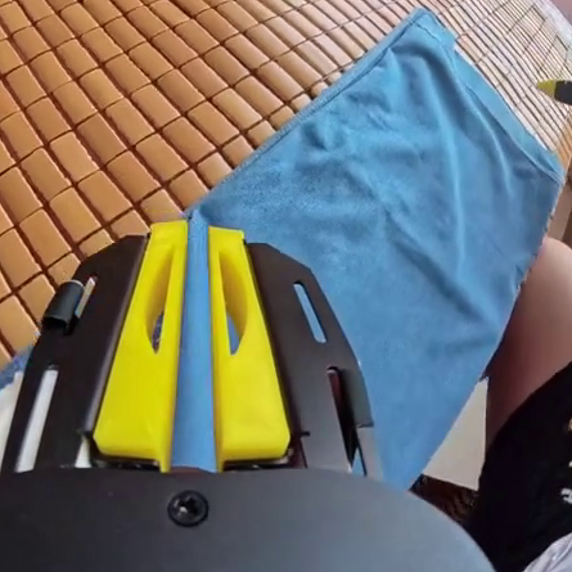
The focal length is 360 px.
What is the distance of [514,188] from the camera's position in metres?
0.363

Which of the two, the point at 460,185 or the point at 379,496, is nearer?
the point at 379,496

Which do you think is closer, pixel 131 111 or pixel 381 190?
pixel 131 111

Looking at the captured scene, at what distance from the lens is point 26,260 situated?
19.7 cm

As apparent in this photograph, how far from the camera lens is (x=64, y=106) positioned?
21.8cm

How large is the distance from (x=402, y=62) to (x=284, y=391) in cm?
38.3

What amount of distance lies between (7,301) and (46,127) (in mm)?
134

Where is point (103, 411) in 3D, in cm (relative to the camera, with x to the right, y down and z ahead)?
(-3.5, 2.6, 6.4)

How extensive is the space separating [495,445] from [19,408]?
476 millimetres

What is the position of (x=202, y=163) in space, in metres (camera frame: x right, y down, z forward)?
(-0.060, -0.089, 0.249)

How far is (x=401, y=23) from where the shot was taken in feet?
1.156

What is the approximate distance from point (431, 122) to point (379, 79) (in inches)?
2.66

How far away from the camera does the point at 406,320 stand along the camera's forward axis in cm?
27.7

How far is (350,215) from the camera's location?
10.88 inches

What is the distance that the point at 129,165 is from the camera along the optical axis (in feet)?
0.759

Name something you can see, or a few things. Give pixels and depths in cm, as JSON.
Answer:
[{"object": "light blue denim jeans", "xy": [377, 174], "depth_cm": 29.3}]

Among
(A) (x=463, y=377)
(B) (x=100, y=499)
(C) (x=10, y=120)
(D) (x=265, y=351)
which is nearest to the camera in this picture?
(B) (x=100, y=499)

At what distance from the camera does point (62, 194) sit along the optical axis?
21.2 cm
